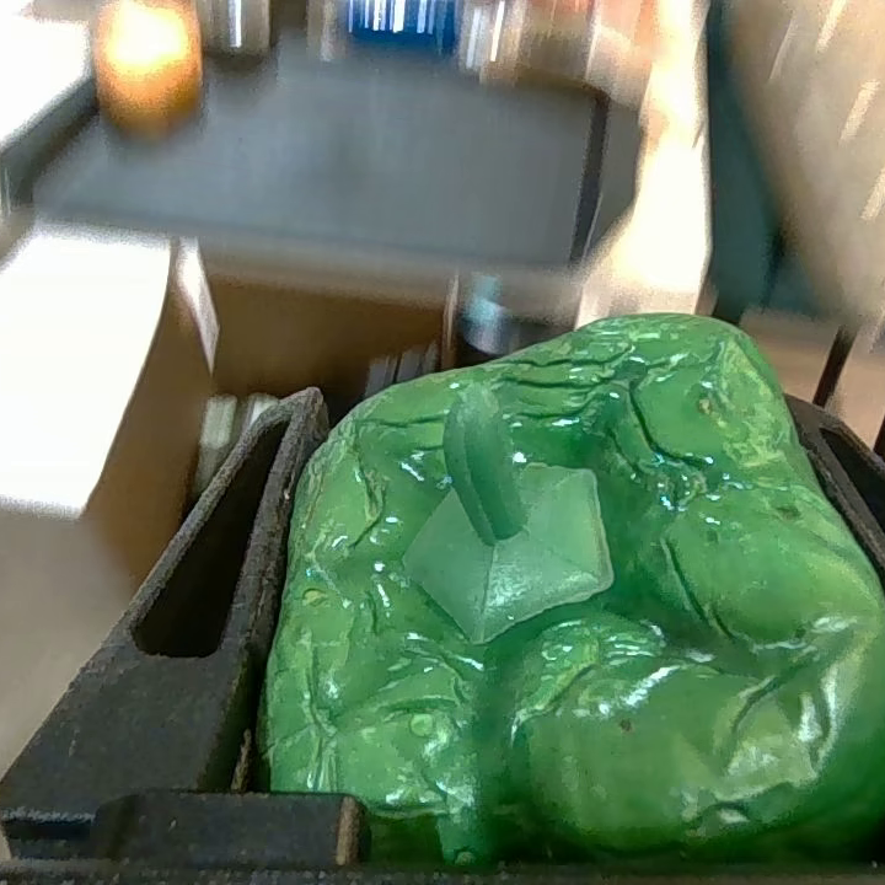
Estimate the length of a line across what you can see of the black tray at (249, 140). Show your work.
Real size ~ 42.1 cm
Endpoints: (31, 122), (635, 172)
Apparent size = sqrt((635 - 31)**2 + (172 - 122)**2) = 606 px
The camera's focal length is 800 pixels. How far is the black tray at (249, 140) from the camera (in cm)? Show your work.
Depth = focal length * real size / apparent size = 800 * 42.1 / 606 = 55.6 cm
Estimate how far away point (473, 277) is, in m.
0.489
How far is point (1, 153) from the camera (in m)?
0.527
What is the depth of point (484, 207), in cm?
53.4
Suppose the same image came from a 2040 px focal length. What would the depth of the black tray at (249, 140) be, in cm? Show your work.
Depth = focal length * real size / apparent size = 2040 * 42.1 / 606 = 141.7 cm
